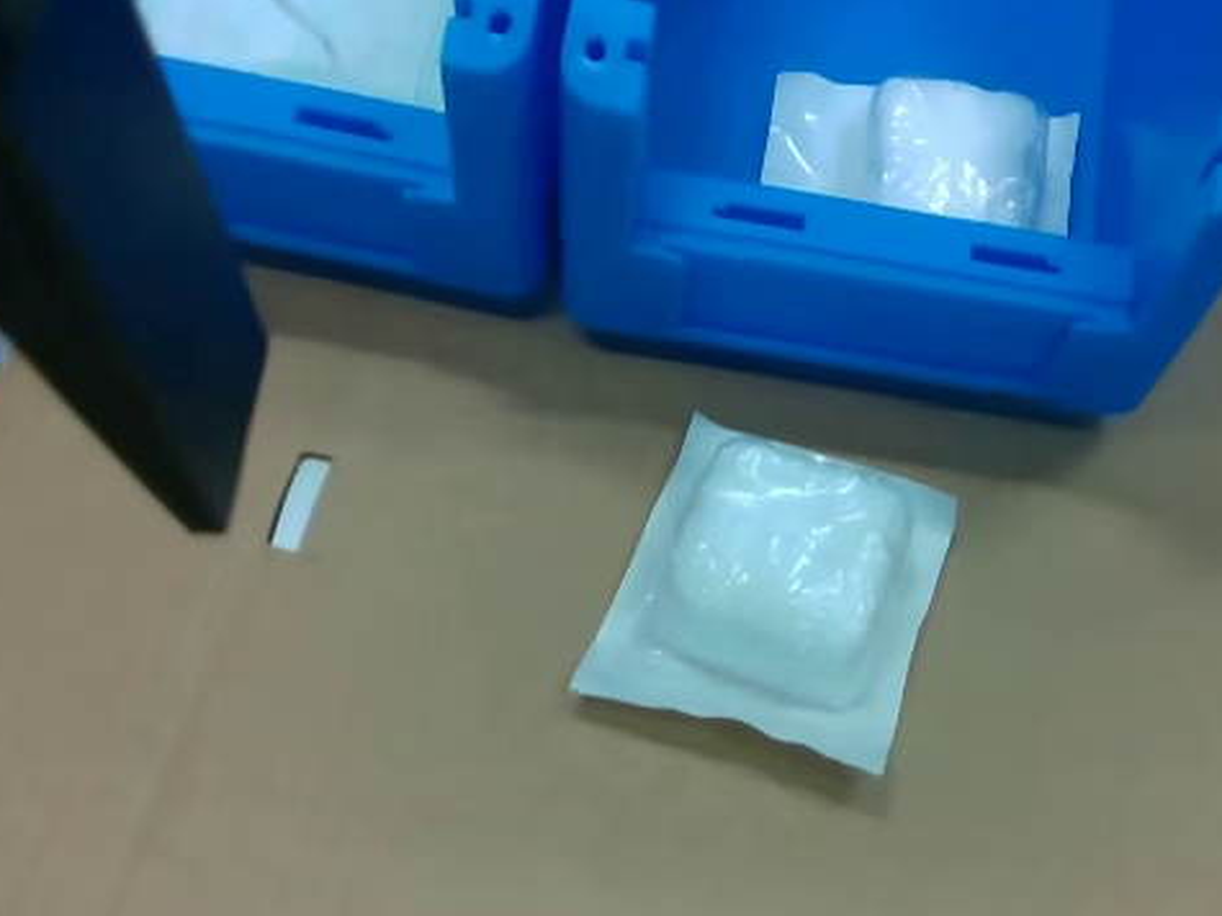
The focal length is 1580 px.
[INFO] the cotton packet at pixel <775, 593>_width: 2.7 in.
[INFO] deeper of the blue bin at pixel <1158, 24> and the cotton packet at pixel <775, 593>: The blue bin.
